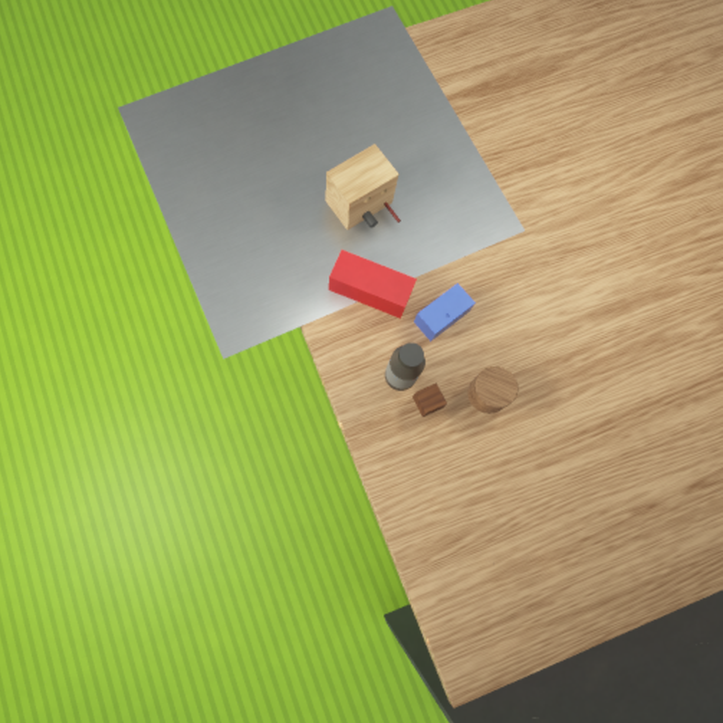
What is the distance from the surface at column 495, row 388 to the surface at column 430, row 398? 84 mm
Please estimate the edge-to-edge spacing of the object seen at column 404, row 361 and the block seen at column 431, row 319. 43 mm
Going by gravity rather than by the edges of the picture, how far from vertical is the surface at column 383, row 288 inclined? 89°
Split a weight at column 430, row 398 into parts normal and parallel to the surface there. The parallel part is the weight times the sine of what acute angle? 1°
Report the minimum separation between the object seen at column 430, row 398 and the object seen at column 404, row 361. 12 mm
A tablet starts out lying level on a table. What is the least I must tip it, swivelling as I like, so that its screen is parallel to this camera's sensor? 15°
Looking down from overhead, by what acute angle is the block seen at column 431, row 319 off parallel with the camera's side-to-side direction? 39°
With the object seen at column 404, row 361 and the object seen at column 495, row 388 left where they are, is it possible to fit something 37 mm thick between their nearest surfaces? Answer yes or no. yes
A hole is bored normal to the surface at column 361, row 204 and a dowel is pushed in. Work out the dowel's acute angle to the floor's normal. 88°
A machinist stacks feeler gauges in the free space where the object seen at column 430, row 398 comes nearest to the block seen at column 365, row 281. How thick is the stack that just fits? 108 mm
